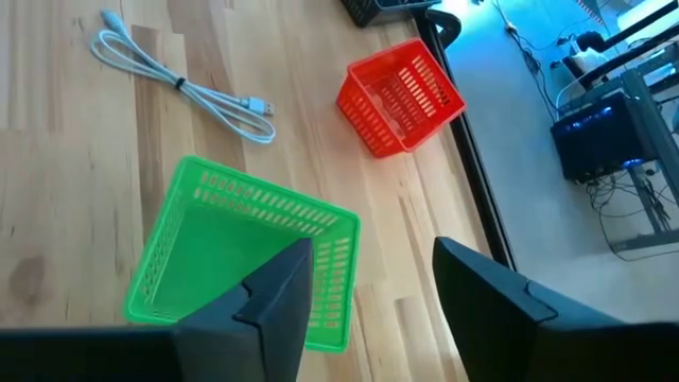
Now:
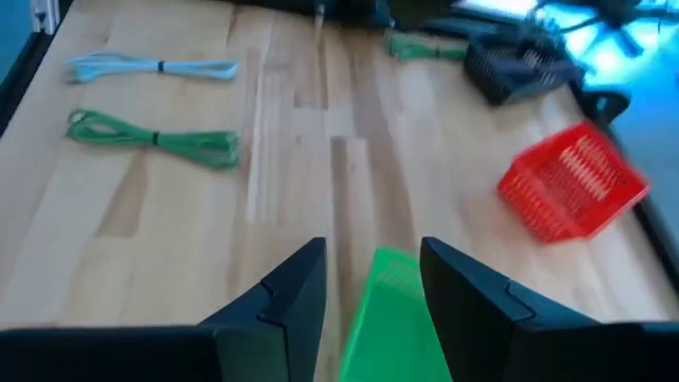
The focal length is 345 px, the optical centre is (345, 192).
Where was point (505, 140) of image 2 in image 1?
[348, 54]
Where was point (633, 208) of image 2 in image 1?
[454, 127]
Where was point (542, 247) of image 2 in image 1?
[374, 161]
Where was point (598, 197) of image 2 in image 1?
[427, 115]
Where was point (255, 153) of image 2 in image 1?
[1, 29]
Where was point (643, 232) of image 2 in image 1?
[458, 149]
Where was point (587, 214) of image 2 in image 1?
[416, 130]
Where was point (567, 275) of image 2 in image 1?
[394, 186]
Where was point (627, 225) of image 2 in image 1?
[447, 142]
